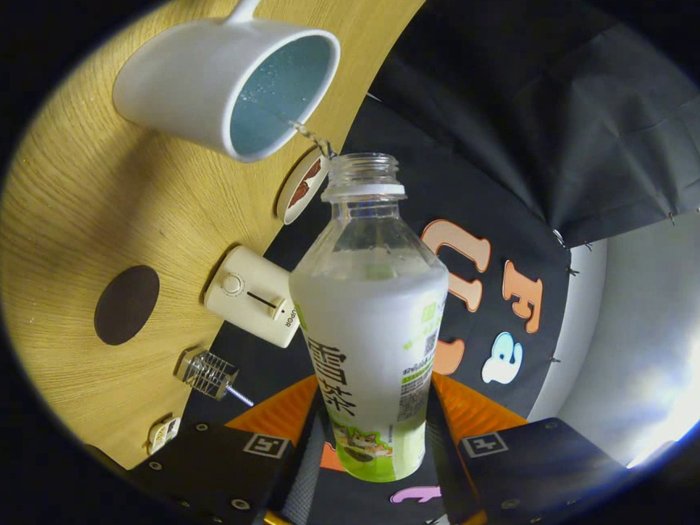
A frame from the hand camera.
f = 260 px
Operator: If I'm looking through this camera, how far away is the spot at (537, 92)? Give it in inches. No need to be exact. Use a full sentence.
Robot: The range from the camera to the spot at (537, 92) is 24 inches.
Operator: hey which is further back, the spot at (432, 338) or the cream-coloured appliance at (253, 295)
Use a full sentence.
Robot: In this photo, of the spot at (432, 338) and the cream-coloured appliance at (253, 295), the more distant one is the cream-coloured appliance at (253, 295).
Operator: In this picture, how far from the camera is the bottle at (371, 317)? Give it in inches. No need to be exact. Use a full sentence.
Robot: The estimated depth of the bottle at (371, 317) from the camera is 3 inches.
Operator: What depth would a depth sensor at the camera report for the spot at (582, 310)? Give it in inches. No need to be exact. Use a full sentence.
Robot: As far as I can tell, the spot at (582, 310) is 48 inches from the camera.
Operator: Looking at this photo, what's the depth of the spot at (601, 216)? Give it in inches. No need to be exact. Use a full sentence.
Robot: Seen from the camera, the spot at (601, 216) lies at a depth of 39 inches.
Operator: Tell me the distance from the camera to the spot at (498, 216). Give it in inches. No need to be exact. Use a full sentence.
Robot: Seen from the camera, the spot at (498, 216) lies at a depth of 41 inches.
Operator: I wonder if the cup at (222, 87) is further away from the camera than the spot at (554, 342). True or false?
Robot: False.
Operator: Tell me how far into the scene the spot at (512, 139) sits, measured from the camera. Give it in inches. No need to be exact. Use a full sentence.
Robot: The spot at (512, 139) lies at roughly 34 inches from the camera.
